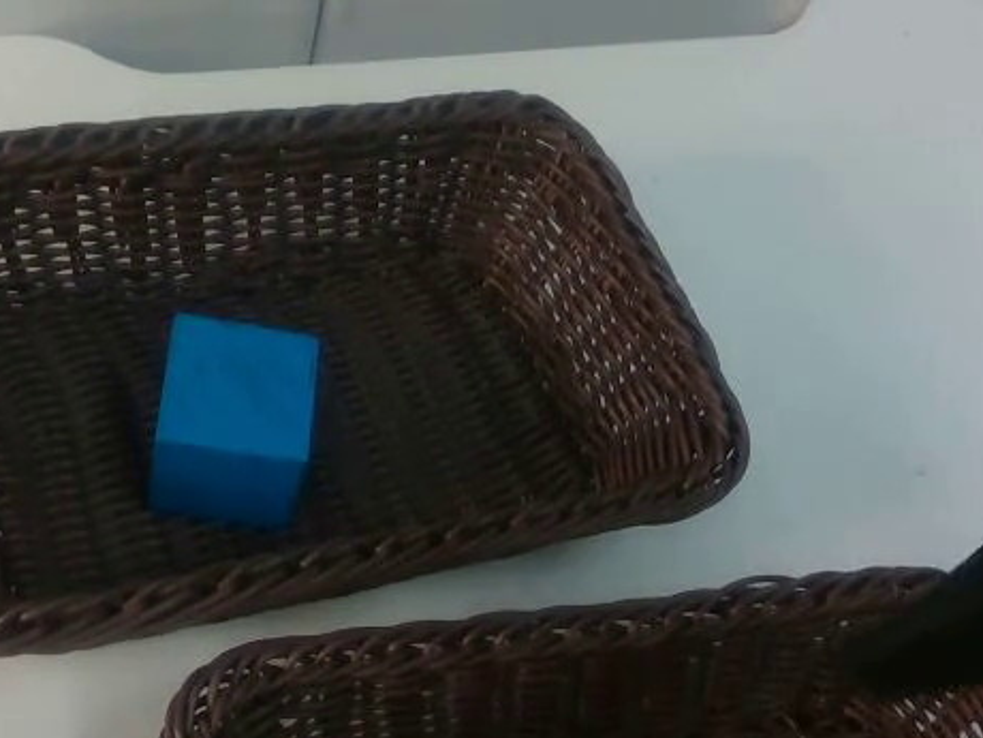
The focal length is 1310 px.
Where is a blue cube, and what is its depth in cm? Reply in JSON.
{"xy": [233, 422], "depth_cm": 41.9}
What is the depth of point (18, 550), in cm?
43.8
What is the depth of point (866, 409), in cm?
57.1
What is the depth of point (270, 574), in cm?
39.1
